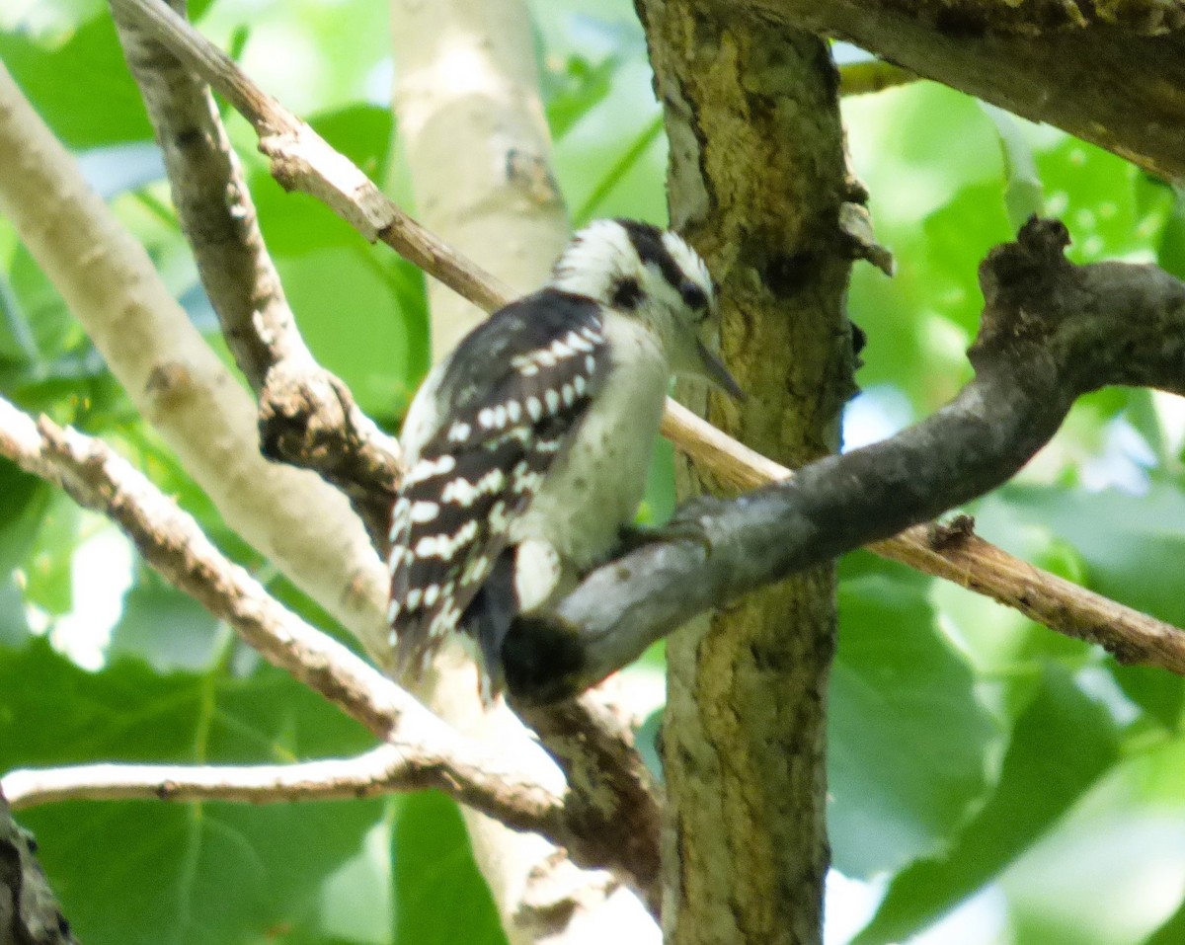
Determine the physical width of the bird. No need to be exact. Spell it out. Six centimetres
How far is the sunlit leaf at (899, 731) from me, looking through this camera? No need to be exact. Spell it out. Seventy-two centimetres
